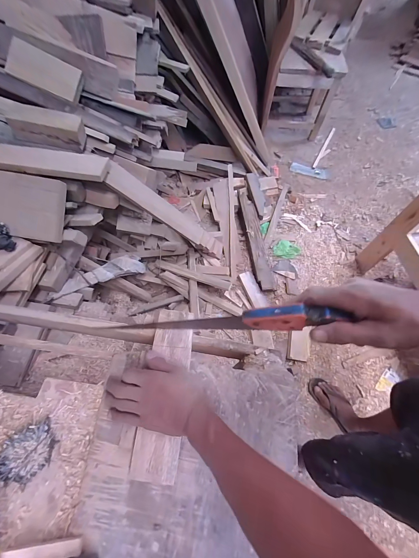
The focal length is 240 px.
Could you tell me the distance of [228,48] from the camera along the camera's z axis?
103.2 centimetres

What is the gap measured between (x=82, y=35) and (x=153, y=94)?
0.289m

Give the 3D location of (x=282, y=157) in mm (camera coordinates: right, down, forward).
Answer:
(566, -940, 1834)

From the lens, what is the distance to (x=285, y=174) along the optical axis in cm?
177.7

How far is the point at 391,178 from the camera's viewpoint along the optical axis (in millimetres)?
1776

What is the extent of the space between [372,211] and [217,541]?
1.926 m

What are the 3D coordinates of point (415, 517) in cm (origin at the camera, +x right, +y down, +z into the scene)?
(37.2, 43.1, 43.0)

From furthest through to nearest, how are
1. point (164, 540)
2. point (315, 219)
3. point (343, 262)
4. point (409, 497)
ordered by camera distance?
point (315, 219) → point (343, 262) → point (409, 497) → point (164, 540)

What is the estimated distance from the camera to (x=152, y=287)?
124.7 cm

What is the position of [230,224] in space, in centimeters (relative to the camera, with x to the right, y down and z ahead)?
(11.7, -31.0, 135.5)

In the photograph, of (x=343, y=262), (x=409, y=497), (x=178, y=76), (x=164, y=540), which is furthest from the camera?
(x=343, y=262)

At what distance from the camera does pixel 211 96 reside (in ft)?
4.204

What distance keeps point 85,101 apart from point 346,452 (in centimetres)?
134.8

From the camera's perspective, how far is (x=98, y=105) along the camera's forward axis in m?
0.880

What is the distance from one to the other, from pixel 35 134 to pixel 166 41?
77.9cm

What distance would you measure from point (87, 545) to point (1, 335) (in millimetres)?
413

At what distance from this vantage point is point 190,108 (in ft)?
4.439

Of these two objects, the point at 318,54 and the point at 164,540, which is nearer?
the point at 164,540

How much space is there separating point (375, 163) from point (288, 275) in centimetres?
137.4

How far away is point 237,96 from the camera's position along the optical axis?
1289 mm

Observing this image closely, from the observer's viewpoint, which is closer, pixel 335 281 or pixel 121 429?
pixel 121 429

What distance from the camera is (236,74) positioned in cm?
117.1

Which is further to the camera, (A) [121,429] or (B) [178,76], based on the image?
(B) [178,76]
